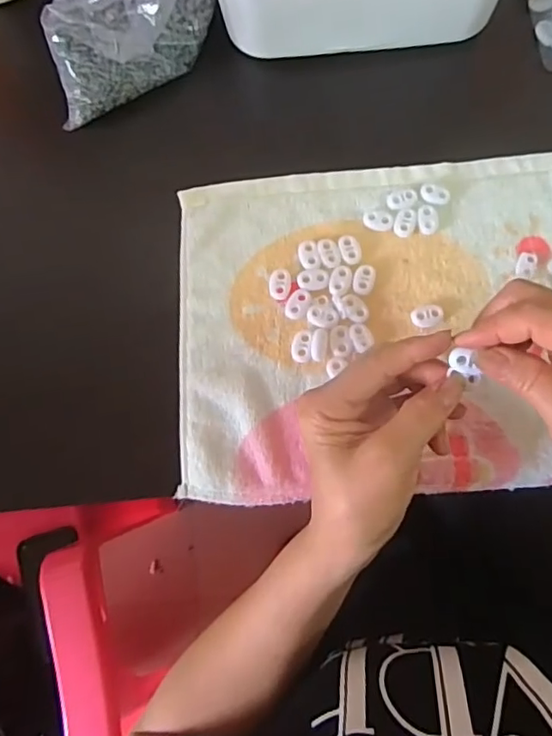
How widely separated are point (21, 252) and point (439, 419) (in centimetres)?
37.7

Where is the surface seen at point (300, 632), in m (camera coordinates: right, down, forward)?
(0.015, 0.151, 0.331)

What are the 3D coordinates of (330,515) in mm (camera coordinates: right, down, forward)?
(29, 76, 292)

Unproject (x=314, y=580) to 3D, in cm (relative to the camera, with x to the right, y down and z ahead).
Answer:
(2.2, 11.5, 30.9)

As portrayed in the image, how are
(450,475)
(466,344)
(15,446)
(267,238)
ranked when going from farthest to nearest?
(15,446), (267,238), (450,475), (466,344)

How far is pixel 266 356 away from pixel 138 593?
0.88m

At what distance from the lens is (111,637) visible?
3.534ft

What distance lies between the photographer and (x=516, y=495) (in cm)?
49.3

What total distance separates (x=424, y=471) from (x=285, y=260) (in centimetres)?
17.3

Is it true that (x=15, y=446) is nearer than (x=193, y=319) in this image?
No

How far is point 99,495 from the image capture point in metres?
0.55

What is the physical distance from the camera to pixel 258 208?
403 millimetres

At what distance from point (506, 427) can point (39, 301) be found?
39.4 centimetres

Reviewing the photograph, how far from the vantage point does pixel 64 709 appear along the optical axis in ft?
2.00

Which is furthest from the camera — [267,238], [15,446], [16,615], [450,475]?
[16,615]

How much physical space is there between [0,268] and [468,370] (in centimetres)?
38.1

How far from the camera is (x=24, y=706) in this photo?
0.82 meters

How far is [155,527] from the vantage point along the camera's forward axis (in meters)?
1.11

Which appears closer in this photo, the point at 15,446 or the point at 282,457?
the point at 282,457

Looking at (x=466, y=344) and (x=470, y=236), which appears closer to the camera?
(x=466, y=344)

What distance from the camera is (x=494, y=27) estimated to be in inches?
16.73

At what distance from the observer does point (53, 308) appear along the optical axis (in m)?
0.51

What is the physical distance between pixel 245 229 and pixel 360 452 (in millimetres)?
196
